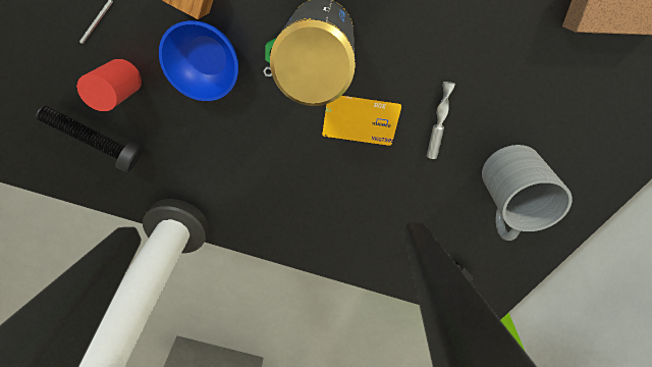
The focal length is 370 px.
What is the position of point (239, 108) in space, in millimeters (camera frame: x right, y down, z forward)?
(-102, -89, 433)

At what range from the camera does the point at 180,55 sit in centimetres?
39.3

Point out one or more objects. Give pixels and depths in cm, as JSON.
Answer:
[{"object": "mug", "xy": [530, 201], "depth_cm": 44.8}, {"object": "cylinder", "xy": [109, 85], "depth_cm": 36.8}, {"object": "bowl", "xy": [199, 60], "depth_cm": 40.0}, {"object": "box", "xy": [609, 16], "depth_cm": 33.3}, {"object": "card", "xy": [362, 119], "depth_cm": 43.2}, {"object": "can", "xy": [315, 53], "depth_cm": 27.4}]

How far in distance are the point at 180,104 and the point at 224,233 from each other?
205mm

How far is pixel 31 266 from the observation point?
168.4 cm

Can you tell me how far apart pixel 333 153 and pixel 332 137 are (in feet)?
0.077

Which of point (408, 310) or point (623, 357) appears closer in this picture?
point (623, 357)

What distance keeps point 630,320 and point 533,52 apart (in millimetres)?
389

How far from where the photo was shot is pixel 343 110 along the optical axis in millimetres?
427

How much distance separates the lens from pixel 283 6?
1.209ft

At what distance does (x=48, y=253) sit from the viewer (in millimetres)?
1627

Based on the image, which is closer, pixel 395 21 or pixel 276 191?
pixel 395 21

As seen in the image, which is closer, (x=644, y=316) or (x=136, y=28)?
(x=136, y=28)

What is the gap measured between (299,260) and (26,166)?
399mm

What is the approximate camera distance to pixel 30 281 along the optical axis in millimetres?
1746

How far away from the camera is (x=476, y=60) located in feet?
1.274

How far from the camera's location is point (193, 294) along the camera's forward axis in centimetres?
173.4

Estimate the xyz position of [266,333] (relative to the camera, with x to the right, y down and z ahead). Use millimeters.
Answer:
(-307, 774, 1883)
